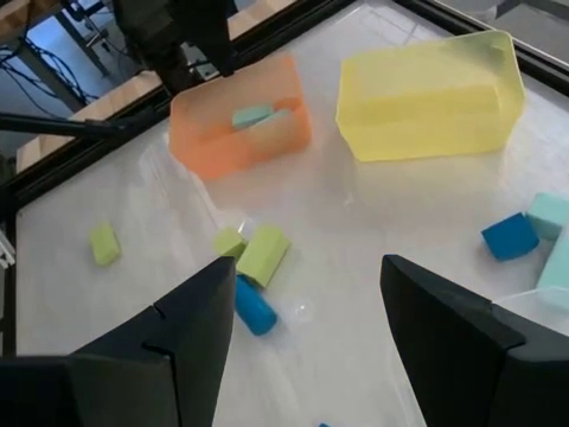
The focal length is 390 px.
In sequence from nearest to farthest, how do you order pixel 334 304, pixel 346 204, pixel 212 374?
1. pixel 212 374
2. pixel 334 304
3. pixel 346 204

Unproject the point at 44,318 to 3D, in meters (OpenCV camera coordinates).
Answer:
(-0.316, 0.138, 0.503)

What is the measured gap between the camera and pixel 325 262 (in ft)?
1.37

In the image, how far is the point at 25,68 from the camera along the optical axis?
1.51 meters

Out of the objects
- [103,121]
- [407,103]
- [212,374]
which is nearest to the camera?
[212,374]

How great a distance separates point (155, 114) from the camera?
65.1 cm

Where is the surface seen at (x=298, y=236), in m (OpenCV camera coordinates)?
(0.016, 0.026, 0.446)

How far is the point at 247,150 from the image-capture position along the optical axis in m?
0.50

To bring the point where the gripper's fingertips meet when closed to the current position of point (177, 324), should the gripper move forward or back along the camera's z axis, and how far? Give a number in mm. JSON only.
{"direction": "back", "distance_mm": 43}

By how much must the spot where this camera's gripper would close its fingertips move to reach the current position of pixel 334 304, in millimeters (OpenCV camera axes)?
(41, 73, 279)

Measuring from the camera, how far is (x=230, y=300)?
0.09 m

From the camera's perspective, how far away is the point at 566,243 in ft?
1.10

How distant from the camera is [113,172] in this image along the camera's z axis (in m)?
0.62

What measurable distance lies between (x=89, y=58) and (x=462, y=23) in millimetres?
2335

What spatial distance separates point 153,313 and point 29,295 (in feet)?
1.91

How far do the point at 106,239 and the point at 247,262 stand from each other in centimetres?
23.7

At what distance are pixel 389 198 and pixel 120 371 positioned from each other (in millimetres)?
416

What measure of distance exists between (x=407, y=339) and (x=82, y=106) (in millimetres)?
1870

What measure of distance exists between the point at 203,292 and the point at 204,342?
12mm

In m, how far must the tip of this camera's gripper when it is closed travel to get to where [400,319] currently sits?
0.02

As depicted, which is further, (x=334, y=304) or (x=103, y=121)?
(x=103, y=121)

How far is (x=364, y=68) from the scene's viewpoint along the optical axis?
0.48 meters

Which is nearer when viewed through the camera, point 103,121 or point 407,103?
point 407,103

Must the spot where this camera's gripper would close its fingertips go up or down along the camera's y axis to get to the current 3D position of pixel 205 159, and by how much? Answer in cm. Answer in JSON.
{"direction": "up", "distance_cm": 8.9}

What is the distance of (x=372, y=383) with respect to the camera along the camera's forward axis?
1.115 ft

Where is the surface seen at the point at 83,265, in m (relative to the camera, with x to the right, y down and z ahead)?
(-0.280, 0.072, 0.533)

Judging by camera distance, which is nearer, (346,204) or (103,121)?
(346,204)
